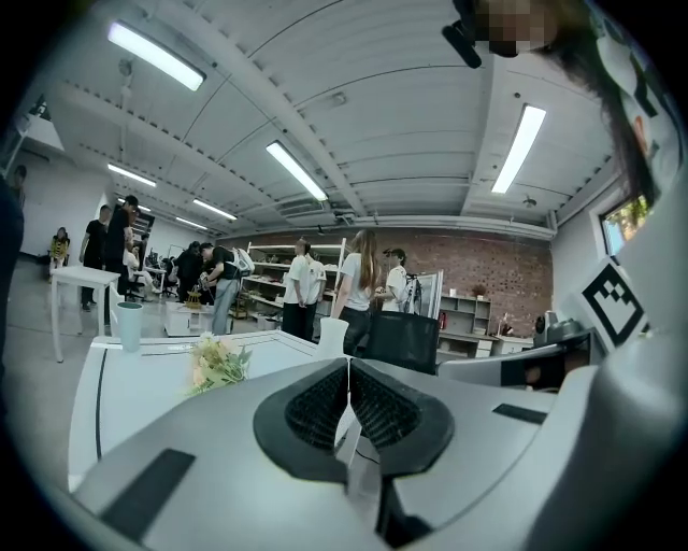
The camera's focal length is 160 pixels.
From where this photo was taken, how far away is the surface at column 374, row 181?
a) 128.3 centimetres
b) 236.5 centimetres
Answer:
b
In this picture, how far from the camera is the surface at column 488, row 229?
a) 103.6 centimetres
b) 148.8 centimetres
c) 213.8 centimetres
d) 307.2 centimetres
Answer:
c
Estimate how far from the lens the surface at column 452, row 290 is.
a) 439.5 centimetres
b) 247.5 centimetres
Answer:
b
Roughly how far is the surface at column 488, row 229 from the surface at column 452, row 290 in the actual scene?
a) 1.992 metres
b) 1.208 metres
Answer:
b
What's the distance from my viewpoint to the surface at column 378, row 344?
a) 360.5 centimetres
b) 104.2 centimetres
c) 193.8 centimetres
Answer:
b
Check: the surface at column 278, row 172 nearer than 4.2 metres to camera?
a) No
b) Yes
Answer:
b
